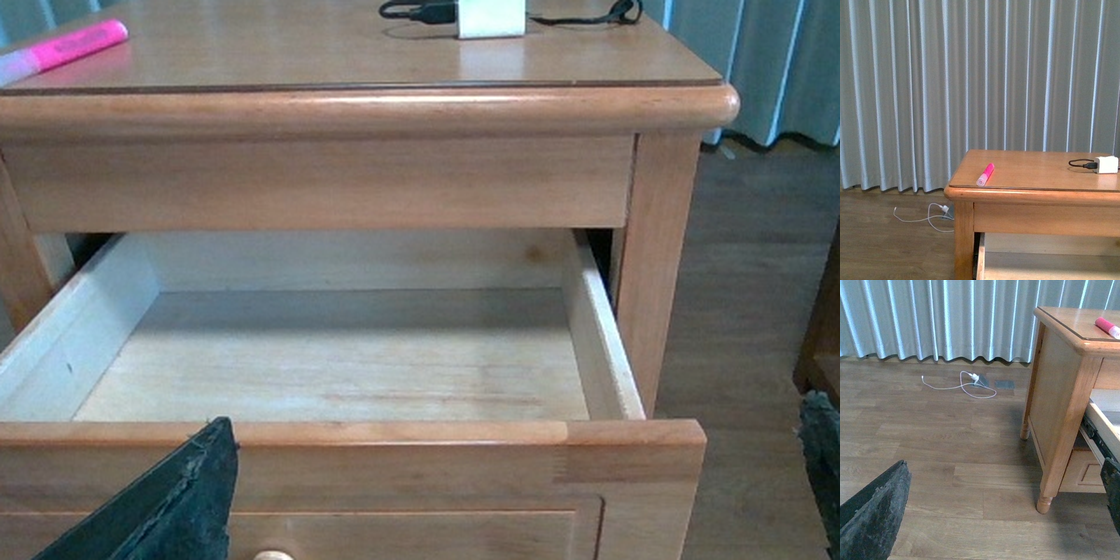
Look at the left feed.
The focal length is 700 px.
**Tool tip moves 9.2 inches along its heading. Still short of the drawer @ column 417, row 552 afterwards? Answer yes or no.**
No

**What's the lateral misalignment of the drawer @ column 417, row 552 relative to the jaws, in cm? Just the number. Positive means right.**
-2.4

